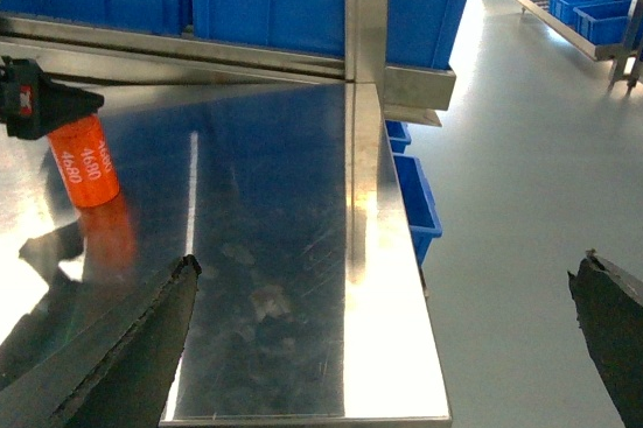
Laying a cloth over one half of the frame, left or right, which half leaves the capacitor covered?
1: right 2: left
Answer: 2
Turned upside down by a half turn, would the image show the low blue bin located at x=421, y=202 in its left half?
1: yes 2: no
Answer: 1
